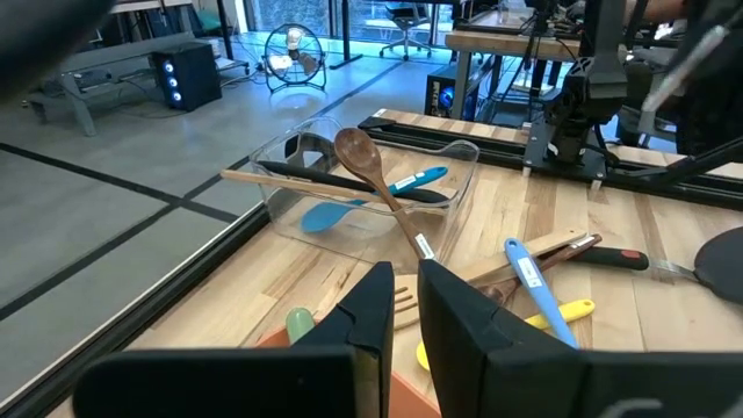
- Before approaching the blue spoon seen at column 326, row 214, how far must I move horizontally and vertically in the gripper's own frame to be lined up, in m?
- The alignment correction needed for the blue spoon seen at column 326, row 214 in the tool frame is 0.073 m left and 0.114 m down.
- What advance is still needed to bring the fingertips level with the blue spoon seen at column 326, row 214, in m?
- 0.363 m in the pointing direction.
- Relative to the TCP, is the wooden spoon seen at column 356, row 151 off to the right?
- Nope
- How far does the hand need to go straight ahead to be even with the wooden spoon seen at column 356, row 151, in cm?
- Looks like 36.4 cm.
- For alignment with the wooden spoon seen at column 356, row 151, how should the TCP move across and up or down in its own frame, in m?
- The gripper should go 0.032 m left and 0.032 m down.
